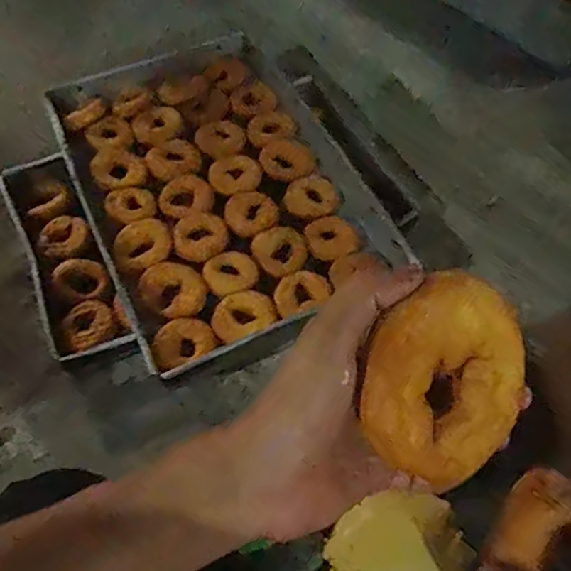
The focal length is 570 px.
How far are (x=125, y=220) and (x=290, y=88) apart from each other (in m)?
0.431

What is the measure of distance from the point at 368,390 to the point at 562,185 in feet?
2.910

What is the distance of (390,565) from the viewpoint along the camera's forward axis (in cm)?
68.2

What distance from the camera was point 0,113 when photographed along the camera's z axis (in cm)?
124.4

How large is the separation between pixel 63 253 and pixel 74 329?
0.170m

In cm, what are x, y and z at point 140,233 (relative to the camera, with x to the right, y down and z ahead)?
(-22.9, -8.3, 90.0)

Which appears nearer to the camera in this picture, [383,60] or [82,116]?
[82,116]

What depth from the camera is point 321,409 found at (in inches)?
9.70

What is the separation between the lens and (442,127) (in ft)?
3.485

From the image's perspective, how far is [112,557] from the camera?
0.258 m

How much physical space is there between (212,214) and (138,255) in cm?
14.4

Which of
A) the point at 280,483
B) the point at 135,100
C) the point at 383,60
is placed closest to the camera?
the point at 280,483

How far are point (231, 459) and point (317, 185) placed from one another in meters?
0.767

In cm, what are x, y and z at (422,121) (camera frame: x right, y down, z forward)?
(26.1, -31.0, 107.7)

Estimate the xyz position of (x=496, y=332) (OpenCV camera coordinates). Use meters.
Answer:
(0.105, 0.023, 0.282)

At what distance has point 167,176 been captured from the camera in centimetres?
98.3

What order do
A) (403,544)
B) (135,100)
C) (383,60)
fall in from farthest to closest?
(383,60) > (135,100) > (403,544)

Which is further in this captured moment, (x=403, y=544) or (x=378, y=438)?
(x=403, y=544)

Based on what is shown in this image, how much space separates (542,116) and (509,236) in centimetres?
22.1

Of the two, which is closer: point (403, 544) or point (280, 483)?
point (280, 483)

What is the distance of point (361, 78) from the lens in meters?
1.255

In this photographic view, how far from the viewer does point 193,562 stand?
10.32 inches

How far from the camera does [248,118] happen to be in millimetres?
1062
